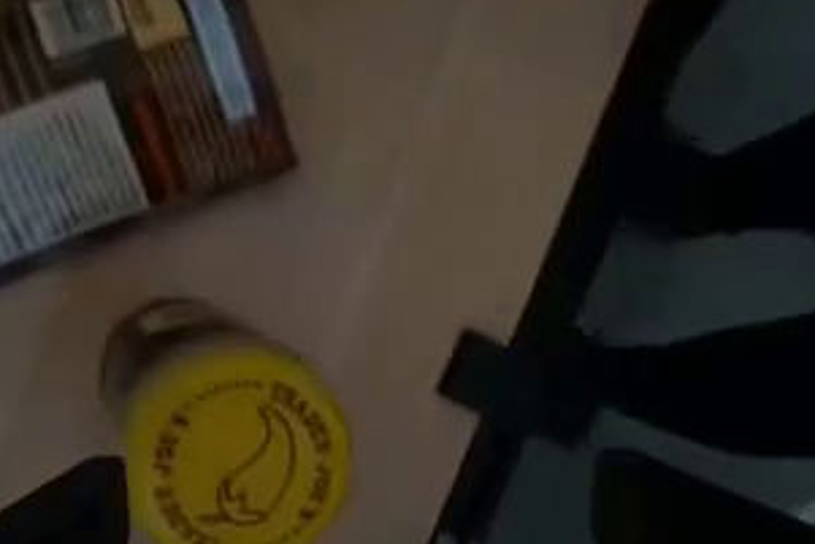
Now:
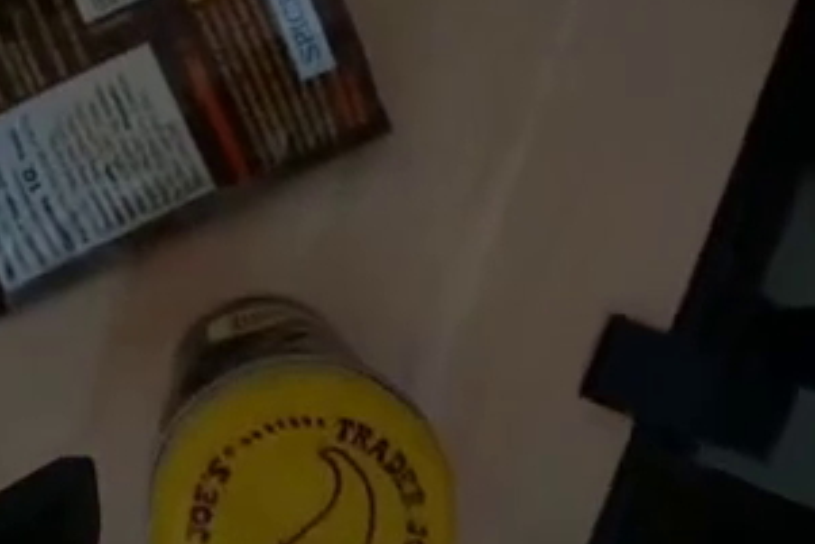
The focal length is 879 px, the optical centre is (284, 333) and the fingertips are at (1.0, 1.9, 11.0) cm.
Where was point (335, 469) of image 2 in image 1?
[267, 421]
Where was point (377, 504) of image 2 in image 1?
[297, 449]
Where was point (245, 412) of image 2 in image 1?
[199, 376]
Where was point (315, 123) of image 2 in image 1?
[237, 157]
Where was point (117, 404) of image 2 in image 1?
[52, 385]
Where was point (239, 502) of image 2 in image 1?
[194, 444]
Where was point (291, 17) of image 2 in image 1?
[222, 69]
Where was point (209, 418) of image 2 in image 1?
[168, 380]
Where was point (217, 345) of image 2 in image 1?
[157, 332]
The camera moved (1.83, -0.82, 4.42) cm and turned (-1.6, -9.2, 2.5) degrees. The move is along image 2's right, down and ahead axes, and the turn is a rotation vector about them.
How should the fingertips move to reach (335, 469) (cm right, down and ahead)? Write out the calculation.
Same point in image 1: (267, 421)
Lens distortion: small
With the camera's turn undone = (267, 421) rotated by (1.6, 9.2, -2.5) degrees = (412, 395)
Parallax in x = 412 − 335 = 77 px
Pixels from centre = 412 − 284 = 128 px
Depth = (focal length × move right − pixels from centre × move ahead) / parallax = (879 × 1.83 − 128 × 4.42) / 77 = (1608.57 − 565.76) / 77 = 1042.81 / 77 = 13.5 cm
Right of the camera = (x − centre x) × depth / focal length = (335 − 284) × 13.5 / 879 = 0.8 cm
Down from the camera = (y − centre y) × depth / focal length = (469 − 333) × 13.5 / 879 = 2.1 cm
Offset = (right, down, depth) − fingertips = (0.8, 2.1, 13.5) − (1.0, 1.9, 11.0) = (-0.2, 0.2, 2.5) cm
Would closing now pinch that exact spot? no
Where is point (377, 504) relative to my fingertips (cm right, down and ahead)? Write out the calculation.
Same point in image 1: (297, 449)
Lens distortion: small
With the camera's turn undone = (297, 449) rotated by (1.6, 9.2, -2.5) degrees = (444, 422)
Parallax in y = 422 − 504 = -82 px
Pixels from centre = 422 − 333 = 89 px
Depth = (focal length × move down − pixels from centre × move ahead) / parallax = (879 × (-0.82) − 89 × 4.42) / (-82) = (-720.78 − 393.38) / (-82) = -1114.16 / (-82) = 13.6 cm
Right of the camera = (x − centre x) × depth / focal length = (377 − 284) × 13.6 / 879 = 1.4 cm
Down from the camera = (y − centre y) × depth / focal length = (504 − 333) × 13.6 / 879 = 2.6 cm
Offset = (right, down, depth) − fingertips = (1.4, 2.6, 13.6) − (1.0, 1.9, 11.0) = (0.4, 0.7, 2.6) cm
Would closing now pinch that exact spot? no
